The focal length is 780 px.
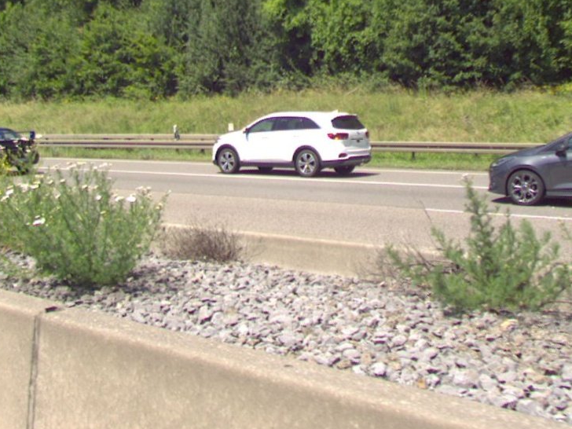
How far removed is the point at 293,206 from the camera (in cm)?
1404

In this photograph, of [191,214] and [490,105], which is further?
[490,105]

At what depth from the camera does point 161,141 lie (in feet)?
99.7

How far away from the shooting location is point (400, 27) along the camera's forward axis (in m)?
30.3

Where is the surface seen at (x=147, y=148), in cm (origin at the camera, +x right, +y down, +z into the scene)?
(-549, -252, 3056)

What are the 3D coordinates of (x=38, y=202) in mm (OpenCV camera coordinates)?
(-1705, -80, 5328)

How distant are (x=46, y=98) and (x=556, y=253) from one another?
41168 mm

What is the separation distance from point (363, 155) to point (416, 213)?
22.4 ft

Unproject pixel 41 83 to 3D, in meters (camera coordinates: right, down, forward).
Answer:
(-14.45, -7.43, 44.79)

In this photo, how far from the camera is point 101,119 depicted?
125 feet

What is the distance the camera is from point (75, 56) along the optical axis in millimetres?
43757

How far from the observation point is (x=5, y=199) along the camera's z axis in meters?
4.94

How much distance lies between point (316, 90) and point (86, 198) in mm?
30714

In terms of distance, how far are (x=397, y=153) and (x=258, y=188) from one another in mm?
3598

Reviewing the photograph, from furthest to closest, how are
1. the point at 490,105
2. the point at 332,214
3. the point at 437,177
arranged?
the point at 490,105, the point at 437,177, the point at 332,214

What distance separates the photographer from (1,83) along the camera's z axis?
47.8m

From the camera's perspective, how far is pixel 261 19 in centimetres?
3715

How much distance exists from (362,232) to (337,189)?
6.85 metres

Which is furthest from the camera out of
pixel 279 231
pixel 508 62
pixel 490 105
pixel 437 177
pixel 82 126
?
pixel 82 126

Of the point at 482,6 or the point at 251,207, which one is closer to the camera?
the point at 251,207

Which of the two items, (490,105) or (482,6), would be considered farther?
(482,6)

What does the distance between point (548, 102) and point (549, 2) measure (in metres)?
3.82

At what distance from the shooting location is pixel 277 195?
1649 centimetres
